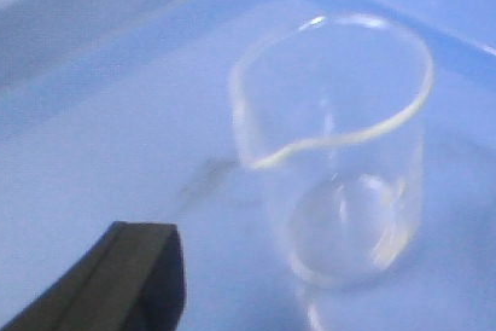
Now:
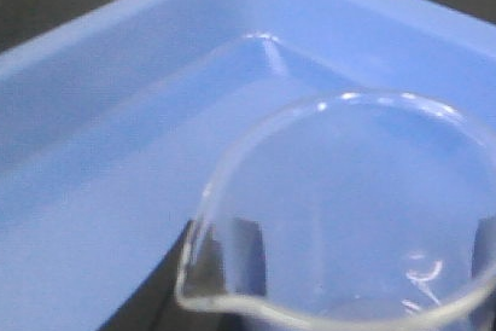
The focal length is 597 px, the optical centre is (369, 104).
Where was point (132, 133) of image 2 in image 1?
[171, 33]
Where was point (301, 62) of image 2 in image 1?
out of view
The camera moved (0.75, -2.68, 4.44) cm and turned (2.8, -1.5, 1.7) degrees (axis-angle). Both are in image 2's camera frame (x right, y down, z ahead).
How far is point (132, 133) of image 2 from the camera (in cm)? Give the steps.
Match in image 1: (171, 33)
Lens distortion: small
With the camera's turn undone = (171, 33) rotated by (-2.8, 1.5, -1.7) degrees = (187, 68)
Disparity in y = 68 - 133 = -65 px
Pixels from centre = 68 - 104 = -36 px
Depth = (focal length * move down - pixels from centre * move ahead) / disparity = (597 * (-2.68) - (-36) * 4.44) / (-65) = (-1599.96 - (-159.84)) / (-65) = -1440.12 / (-65) = 22.2 cm
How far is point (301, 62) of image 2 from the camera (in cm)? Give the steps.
Match in image 1: out of view, so can't triangulate
Depth ≈ 24.5 cm
